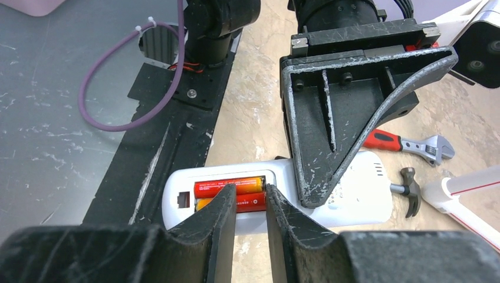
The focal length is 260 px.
Q1. How far in front of the tool tip does the hammer at (408, 188) sit along the approach axis, ignoring sideways offset?
A1. ~5.6 in

Q2. Sideways move to line up with the small spanner at (433, 148), please.
A2. right: 12.8 in

Q3. How far should you strafe to line up with the hammer at (408, 188)?
A3. right: 9.6 in

Q4. Along the tool's pointing axis, how far past the tip is the small spanner at (433, 148)?
A4. ~8.9 in

